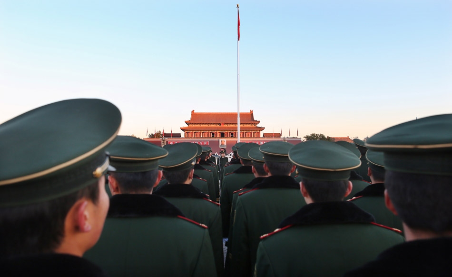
[INFO] the green peaked cap at (323, 160) real-world length: 28.4 centimeters
[INFO] the red shoulder epaulette at (275, 232) maximum length: 13.2 centimeters
